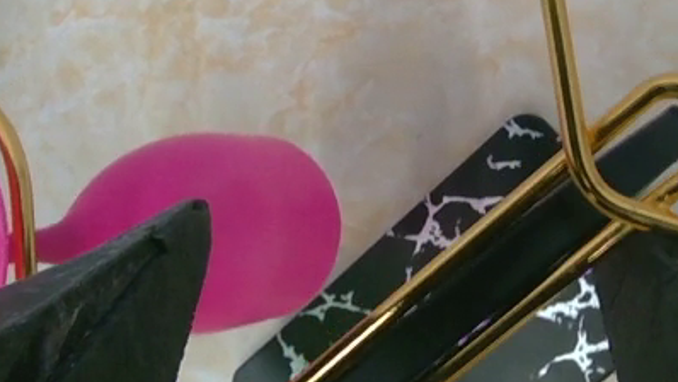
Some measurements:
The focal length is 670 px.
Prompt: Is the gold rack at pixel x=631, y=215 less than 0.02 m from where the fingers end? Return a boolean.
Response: false

